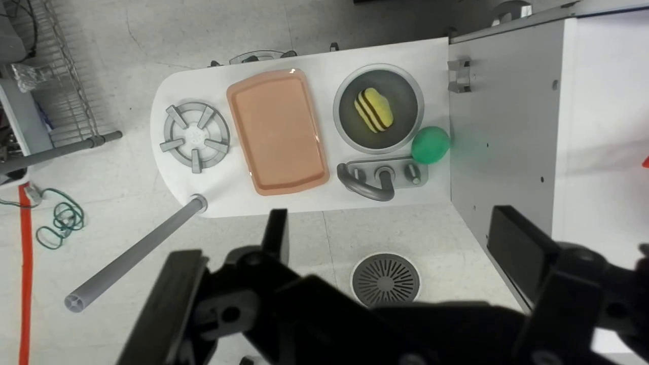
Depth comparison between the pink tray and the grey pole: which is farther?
the pink tray
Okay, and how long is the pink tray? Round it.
~23 centimetres
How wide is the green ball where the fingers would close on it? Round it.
~6 centimetres
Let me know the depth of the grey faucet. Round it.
~57 centimetres
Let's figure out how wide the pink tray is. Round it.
~15 centimetres
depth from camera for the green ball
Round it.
~65 centimetres
